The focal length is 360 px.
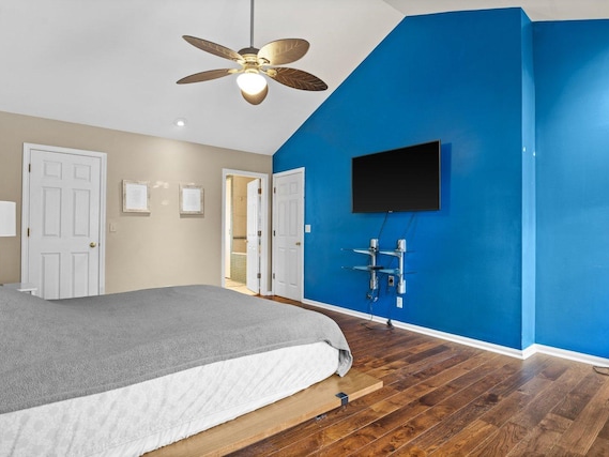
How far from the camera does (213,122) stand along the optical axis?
5.00 meters

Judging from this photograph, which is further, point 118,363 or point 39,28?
point 39,28

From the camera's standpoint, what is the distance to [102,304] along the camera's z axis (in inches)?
104

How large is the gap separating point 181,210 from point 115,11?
2530 mm

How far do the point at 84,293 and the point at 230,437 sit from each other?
353 cm

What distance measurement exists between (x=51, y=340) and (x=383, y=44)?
430cm

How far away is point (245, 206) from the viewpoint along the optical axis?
27.5ft

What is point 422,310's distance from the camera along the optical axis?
153 inches

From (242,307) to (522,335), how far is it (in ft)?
8.06

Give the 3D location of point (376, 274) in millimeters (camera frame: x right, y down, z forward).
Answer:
(851, 544, 4278)

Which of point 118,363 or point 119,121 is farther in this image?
point 119,121

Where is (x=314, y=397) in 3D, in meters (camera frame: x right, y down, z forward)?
(0.06, 1.00, 2.16)

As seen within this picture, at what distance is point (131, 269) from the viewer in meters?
4.75

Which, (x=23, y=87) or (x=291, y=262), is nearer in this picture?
(x=23, y=87)

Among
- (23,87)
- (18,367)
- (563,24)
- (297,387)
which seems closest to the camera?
(18,367)

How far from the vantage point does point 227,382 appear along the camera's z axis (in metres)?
1.83

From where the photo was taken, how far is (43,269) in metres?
4.21

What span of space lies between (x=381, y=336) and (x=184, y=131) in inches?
145

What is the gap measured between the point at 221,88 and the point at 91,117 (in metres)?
1.55

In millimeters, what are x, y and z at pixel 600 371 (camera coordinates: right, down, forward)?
(2332, 1127, 2794)

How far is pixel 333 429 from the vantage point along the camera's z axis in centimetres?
200

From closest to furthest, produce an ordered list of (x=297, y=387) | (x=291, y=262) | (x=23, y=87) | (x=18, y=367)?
(x=18, y=367)
(x=297, y=387)
(x=23, y=87)
(x=291, y=262)

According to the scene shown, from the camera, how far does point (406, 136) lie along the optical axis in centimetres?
406
